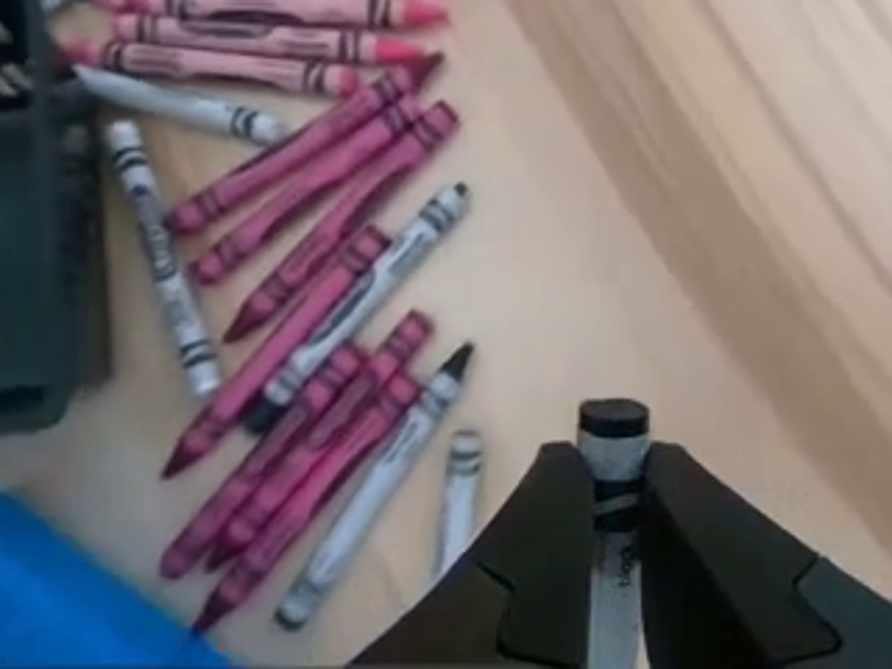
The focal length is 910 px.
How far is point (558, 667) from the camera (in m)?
0.058
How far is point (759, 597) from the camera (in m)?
0.068
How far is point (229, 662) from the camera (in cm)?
24.5
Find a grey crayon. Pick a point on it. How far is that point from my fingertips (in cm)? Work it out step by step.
Where the fingertips would meet: at (626, 480), depth ≈ 10.9 cm
Grey crayon: at (196, 355), depth ≈ 25.2 cm
Ahead = object depth - fingertip depth = 25.2 - 10.9 = 14.3 cm
Right of the fingertips ≈ -10.6 cm
Down from the fingertips ≈ -1.0 cm
Distance = sqrt(ahead^2 + right^2 + down^2) = sqrt(14.3^2 + (-10.6)^2 + (-1.0)^2) = 17.8 cm
